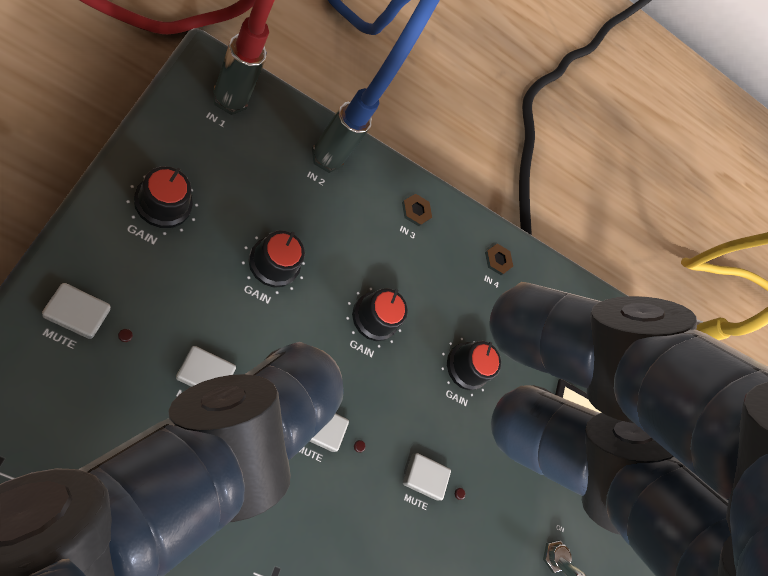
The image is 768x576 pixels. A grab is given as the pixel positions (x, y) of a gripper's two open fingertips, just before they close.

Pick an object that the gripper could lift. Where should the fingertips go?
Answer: [[229, 229], [317, 296]]

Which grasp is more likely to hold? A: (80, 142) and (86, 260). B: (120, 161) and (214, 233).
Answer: B

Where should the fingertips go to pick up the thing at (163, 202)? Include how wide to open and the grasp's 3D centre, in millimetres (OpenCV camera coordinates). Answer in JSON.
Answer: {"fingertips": [[102, 185], [220, 219]], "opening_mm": 40, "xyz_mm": [-77, -30, 214]}

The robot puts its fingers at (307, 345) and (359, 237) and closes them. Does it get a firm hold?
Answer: No

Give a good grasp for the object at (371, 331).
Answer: [[347, 272], [404, 360]]

